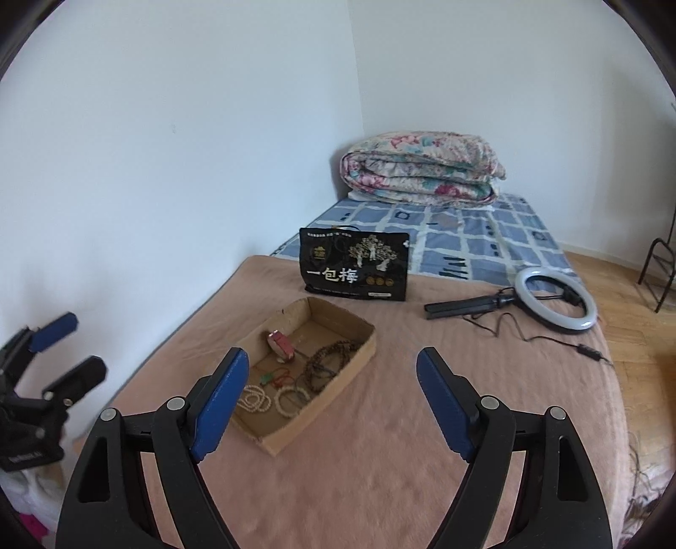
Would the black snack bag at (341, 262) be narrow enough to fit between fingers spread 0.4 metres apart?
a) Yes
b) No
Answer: a
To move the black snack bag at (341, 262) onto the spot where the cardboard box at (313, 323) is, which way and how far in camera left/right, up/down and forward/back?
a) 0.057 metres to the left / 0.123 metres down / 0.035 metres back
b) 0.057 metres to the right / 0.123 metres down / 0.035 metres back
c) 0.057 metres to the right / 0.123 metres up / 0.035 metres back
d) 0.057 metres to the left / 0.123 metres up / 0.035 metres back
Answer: a
